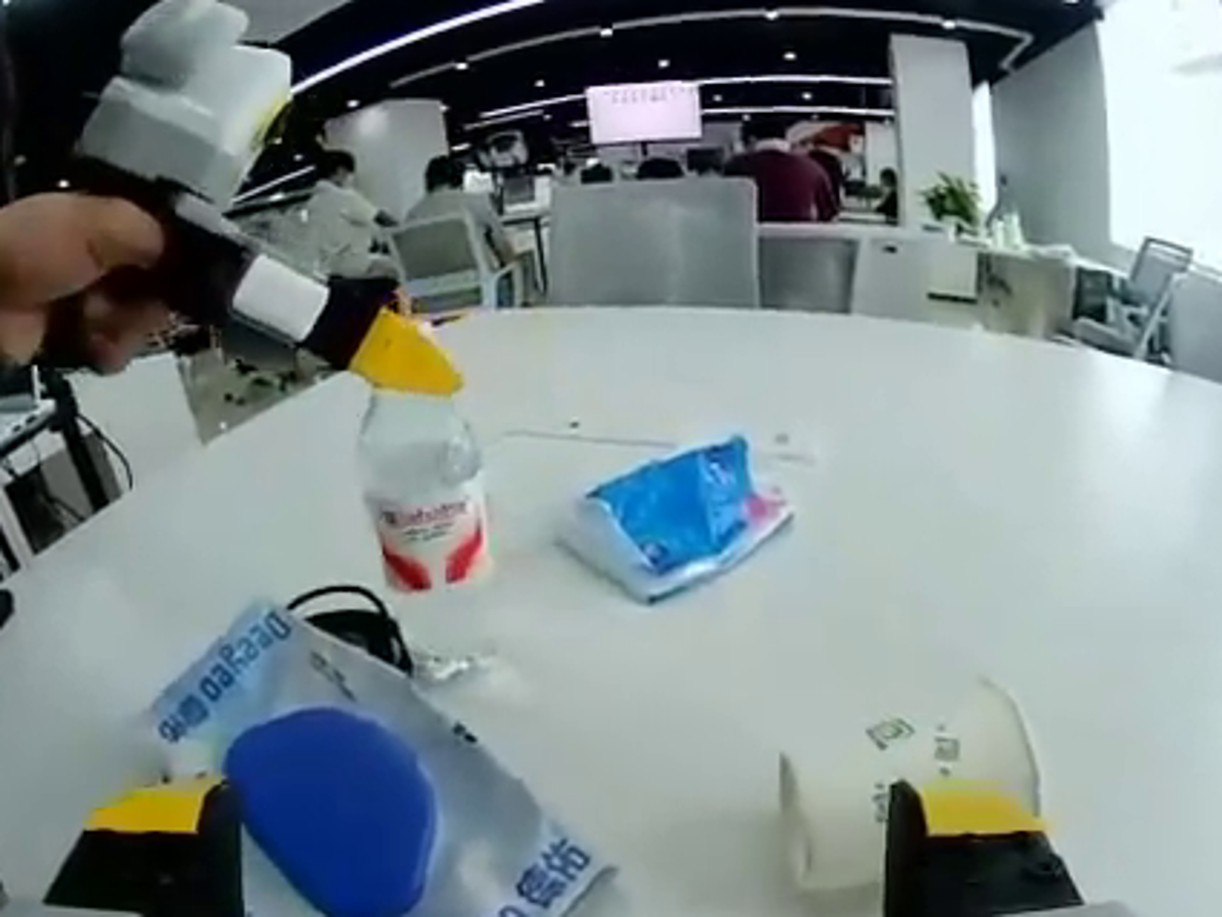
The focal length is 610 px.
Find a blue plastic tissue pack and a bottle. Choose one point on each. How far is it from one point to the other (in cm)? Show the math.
Blue plastic tissue pack: at (680, 521), depth ≈ 38.7 cm
Bottle: at (418, 449), depth ≈ 25.1 cm
Difference in the image plane ≈ 14.4 cm
Depth difference = 38.7 - 25.1 = 13.6 cm
Distance = √(difference in the image plane² + depth difference²) = √(14.4² + 13.6²) = 19.8 cm
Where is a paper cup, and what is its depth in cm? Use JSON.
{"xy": [832, 803], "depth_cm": 17.1}
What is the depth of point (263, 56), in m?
0.150
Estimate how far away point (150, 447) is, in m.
1.901
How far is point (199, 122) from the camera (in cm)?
14.6
